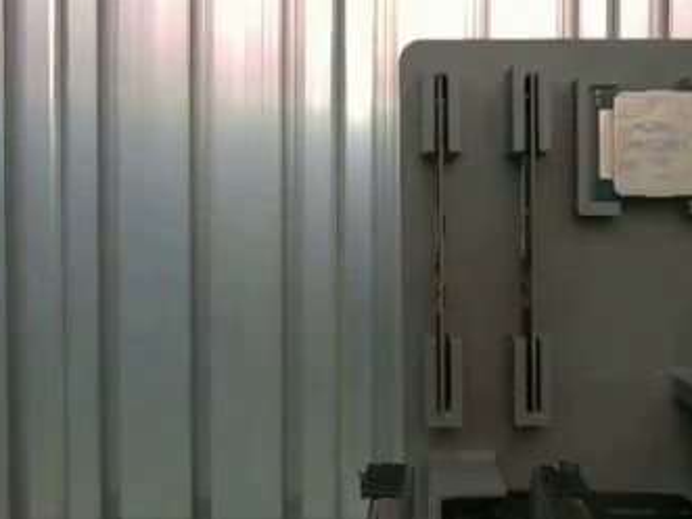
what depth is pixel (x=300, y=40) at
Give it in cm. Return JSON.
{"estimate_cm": 35.8}
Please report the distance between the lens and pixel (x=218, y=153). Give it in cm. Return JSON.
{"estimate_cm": 36.2}
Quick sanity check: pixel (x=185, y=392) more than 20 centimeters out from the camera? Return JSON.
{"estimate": true}
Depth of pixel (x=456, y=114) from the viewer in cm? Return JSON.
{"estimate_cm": 32.6}
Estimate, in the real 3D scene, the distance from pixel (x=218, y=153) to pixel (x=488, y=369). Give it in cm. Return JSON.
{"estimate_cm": 14.8}
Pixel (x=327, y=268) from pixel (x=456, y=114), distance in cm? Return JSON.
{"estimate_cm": 8.8}
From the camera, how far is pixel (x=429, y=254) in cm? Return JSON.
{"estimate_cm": 34.7}
